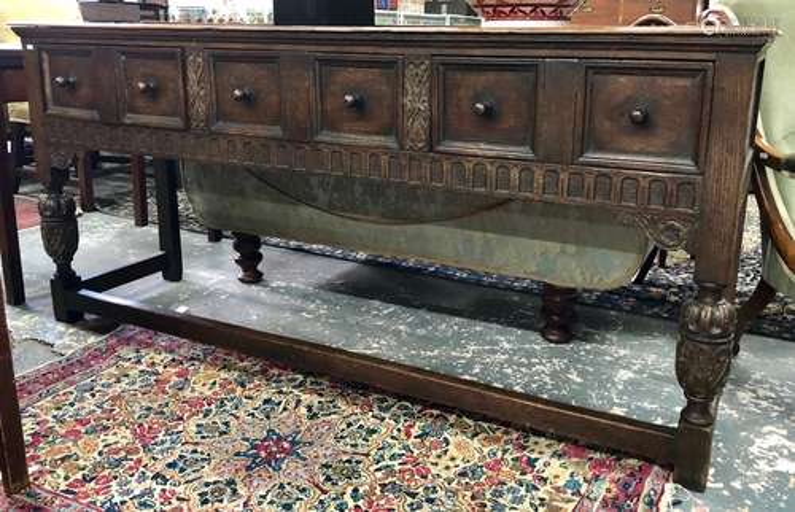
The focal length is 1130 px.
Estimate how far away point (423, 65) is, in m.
2.499
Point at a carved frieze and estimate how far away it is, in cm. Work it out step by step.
Location: (417, 169)
Edge pixels: (45, 126), (694, 202)
Apparent span = √((694 - 45)² + (202 - 126)²) = 653 px
True span ≈ 147.9 cm
Depth = focal length × true span / apparent span = 1130 × 147.9 / 653 = 255.9 cm
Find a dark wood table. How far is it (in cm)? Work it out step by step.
Location: (428, 139)
Edge pixels: (34, 107), (740, 209)
Apparent span = √((740 - 34)² + (209 - 107)²) = 713 px
True span ≈ 159.0 cm
Depth = focal length × true span / apparent span = 1130 × 159.0 / 713 = 252.0 cm
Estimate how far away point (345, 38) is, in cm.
256.0
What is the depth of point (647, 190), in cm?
234.3
